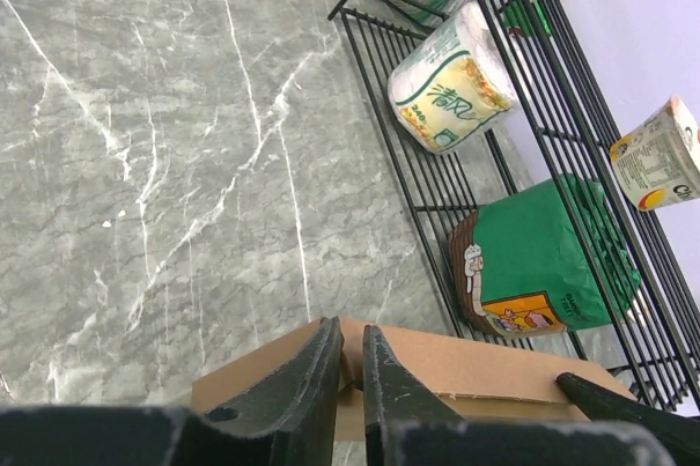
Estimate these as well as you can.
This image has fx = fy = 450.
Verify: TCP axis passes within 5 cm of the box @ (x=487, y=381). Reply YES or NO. NO.
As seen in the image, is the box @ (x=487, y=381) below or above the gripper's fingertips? Below.
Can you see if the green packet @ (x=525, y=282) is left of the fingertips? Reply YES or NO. NO.
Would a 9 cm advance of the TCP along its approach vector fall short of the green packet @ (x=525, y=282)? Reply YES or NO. YES.
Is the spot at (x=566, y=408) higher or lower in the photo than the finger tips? Lower.
